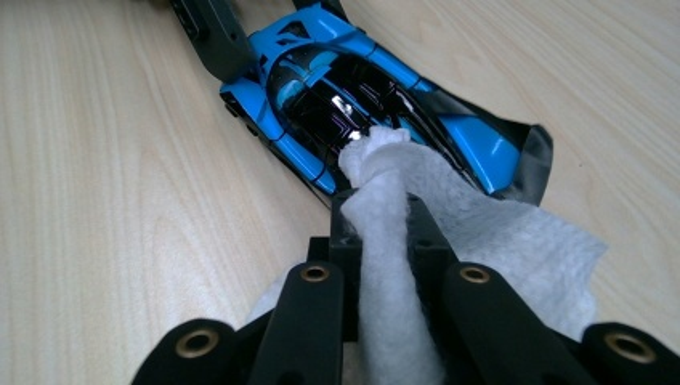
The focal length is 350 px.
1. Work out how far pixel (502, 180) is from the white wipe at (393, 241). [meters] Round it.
0.05 meters
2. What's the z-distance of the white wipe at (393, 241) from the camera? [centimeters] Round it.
8 centimeters
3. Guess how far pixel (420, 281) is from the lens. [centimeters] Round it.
8 centimeters
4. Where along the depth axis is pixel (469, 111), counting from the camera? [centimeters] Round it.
12 centimeters
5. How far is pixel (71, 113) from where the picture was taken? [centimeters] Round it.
18 centimeters
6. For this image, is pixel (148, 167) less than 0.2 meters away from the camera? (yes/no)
yes
